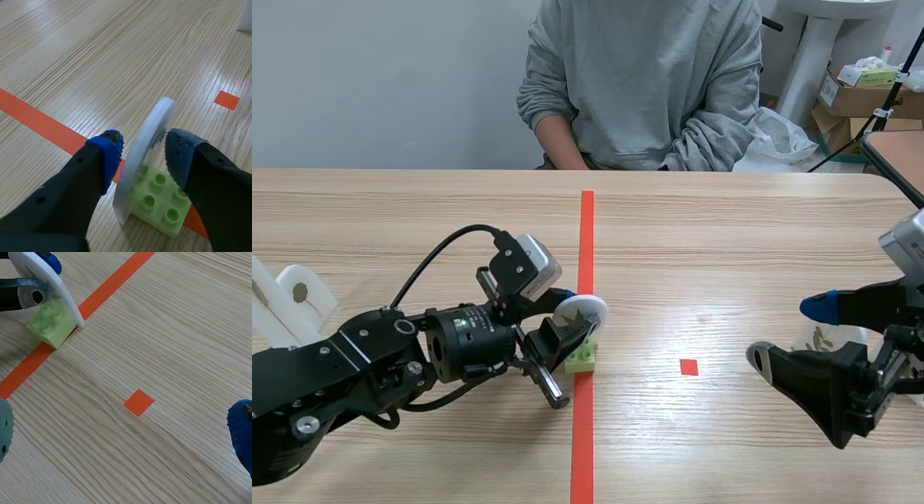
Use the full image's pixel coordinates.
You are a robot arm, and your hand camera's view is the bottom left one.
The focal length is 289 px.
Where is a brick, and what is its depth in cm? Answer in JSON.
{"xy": [51, 322], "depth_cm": 26.9}
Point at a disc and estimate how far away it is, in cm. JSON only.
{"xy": [45, 272], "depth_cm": 23.1}
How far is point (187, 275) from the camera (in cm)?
29.8
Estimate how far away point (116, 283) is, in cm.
31.1
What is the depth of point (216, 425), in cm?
23.0
